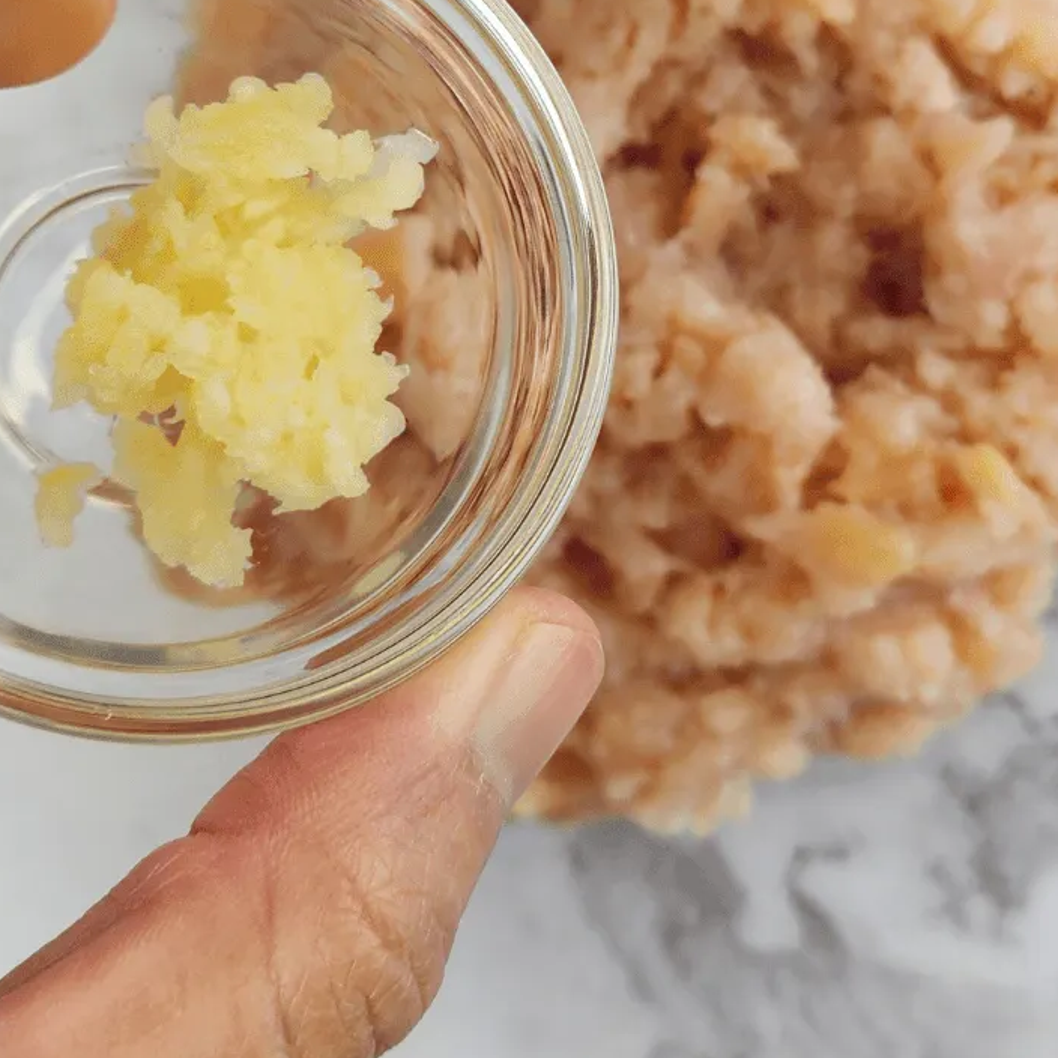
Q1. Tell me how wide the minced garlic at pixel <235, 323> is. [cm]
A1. around 2.4 cm

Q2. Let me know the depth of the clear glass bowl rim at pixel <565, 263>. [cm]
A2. around 21.5 cm

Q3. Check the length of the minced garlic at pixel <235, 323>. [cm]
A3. around 3.5 cm

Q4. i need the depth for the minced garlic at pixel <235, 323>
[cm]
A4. around 19.4 cm

